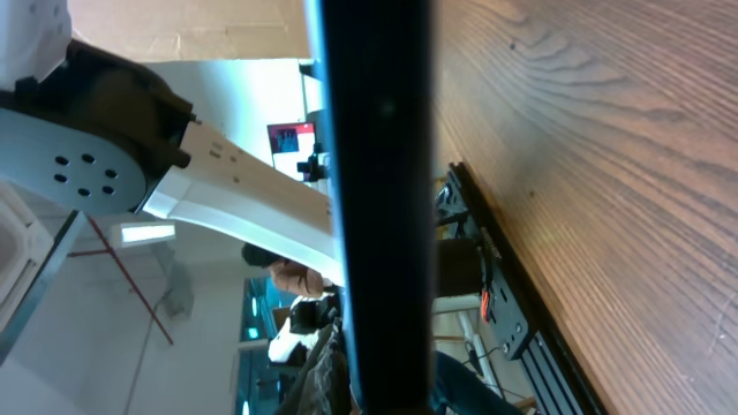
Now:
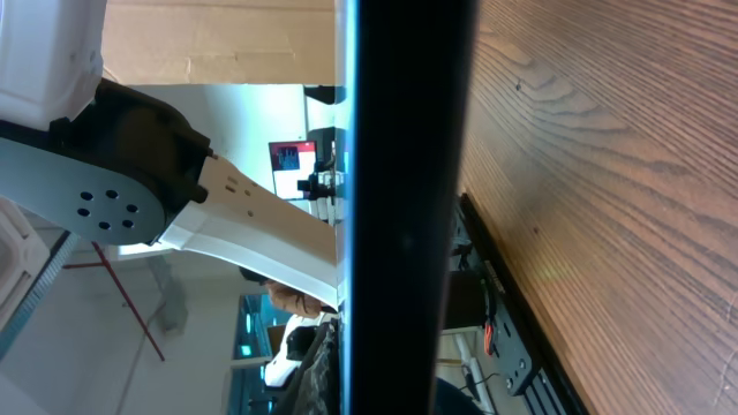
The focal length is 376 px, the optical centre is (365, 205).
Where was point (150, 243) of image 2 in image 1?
[135, 212]
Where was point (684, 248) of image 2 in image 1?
[681, 198]
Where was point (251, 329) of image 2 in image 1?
[257, 312]
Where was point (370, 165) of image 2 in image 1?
moved
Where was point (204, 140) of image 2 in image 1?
[186, 104]
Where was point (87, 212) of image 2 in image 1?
[64, 178]
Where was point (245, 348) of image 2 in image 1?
[251, 331]
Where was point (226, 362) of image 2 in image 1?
[233, 344]
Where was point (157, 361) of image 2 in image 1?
[166, 344]
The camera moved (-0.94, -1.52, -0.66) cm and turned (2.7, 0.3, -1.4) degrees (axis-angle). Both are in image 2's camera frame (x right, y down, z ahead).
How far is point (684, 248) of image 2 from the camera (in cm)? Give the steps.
In image 1: (681, 198)
Lens distortion: small
Without the rotation = (681, 198) rotated by (-2.7, -0.3, 1.4) degrees = (678, 223)
Disparity in y = 223 - 248 = -25 px
Pixels from centre = 223 - 205 = 18 px
Depth = (focal length * move down - pixels from centre * move ahead) / disparity = (376 * (-1.52) - 18 * (-0.66)) / (-25) = (-571.52 - (-11.88)) / (-25) = -559.64 / (-25) = 22.4 cm
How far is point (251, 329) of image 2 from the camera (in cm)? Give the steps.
In image 1: (257, 312)
Lens distortion: small
Without the rotation = (257, 312) rotated by (-2.7, -0.3, 1.4) degrees = (250, 329)
Disparity in x = 250 - 251 = -1 px, too small to triangulate
Estimated depth: about 460.2 cm
